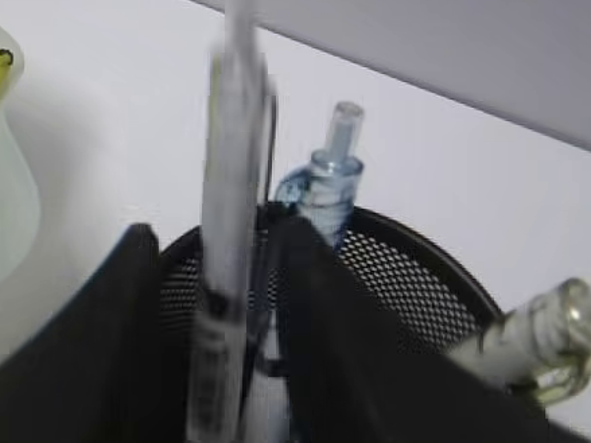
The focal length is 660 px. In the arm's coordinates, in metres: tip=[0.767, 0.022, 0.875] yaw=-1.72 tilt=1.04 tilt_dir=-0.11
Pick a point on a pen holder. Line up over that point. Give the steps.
Pen holder: at (400, 268)
Going straight down, the gripper lands at: (240, 406)
Error right in the picture ~ 0.035 m
Error up in the picture ~ 0.006 m
Picture right, in the arm's axes = (cos(yaw), sin(yaw)) = (cos(-1.72), sin(-1.72)) = (-0.149, -0.989)
Picture up, in the arm's axes = (-sin(yaw), cos(yaw)) = (0.989, -0.149)
Move = error right * picture right + error up * picture up = 0.035 * (-0.149, -0.989) + 0.006 * (0.989, -0.149) = (0.001, -0.036) m
Target = tip + move = (0.767, 0.022) + (0.001, -0.036) = (0.768, -0.014) m
Distance to move = sqrt(0.001**2 + (-0.036)**2) = 0.036 m
Lined up before the move (within 0.02 m)? 0.036 >= 0.02, so no
